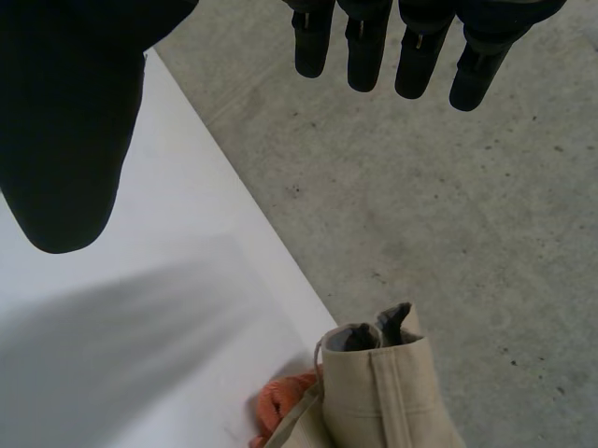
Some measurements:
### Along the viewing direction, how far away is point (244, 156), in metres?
~0.688 metres.

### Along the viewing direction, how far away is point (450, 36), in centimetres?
~58.0 centimetres.

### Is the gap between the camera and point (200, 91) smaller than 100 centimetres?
Yes.

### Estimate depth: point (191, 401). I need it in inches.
~10.5 inches.

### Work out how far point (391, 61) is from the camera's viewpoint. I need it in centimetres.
~60.7 centimetres.

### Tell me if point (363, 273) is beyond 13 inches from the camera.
Yes.

